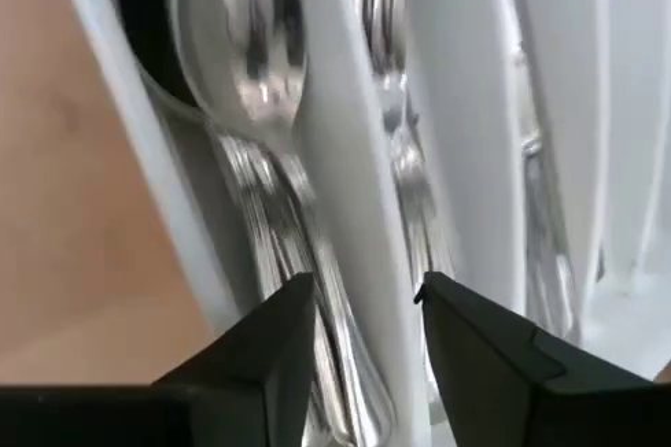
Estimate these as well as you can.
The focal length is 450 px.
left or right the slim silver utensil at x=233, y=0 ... Left
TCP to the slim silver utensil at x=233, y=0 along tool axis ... 1.9 cm
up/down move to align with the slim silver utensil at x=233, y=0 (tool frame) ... Up 6.7 cm
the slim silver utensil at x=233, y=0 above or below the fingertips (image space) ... Above
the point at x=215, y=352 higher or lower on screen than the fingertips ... Lower
